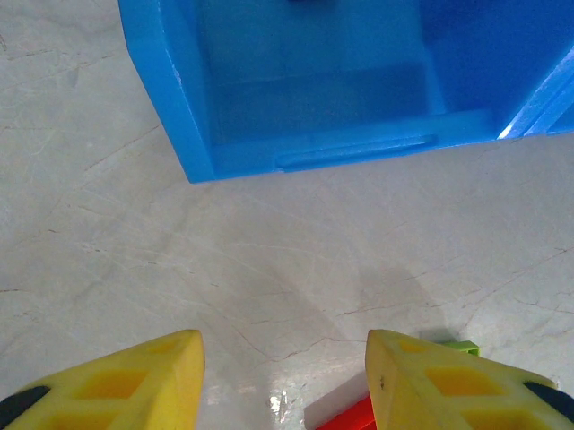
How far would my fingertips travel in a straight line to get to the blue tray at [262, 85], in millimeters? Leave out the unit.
156
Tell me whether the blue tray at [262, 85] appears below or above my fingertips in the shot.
above
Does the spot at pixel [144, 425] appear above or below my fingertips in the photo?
below
